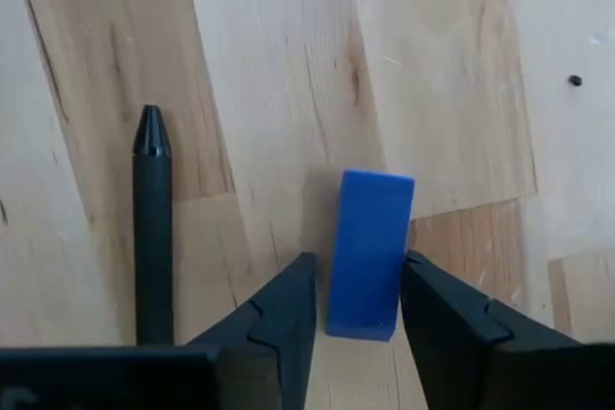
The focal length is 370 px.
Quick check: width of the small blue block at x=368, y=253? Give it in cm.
1.8 cm
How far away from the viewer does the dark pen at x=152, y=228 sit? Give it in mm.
100 mm
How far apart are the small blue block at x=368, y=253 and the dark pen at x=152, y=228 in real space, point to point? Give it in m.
0.059 m
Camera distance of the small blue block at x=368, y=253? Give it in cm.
9.5 cm
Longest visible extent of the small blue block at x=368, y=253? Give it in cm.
4.4 cm
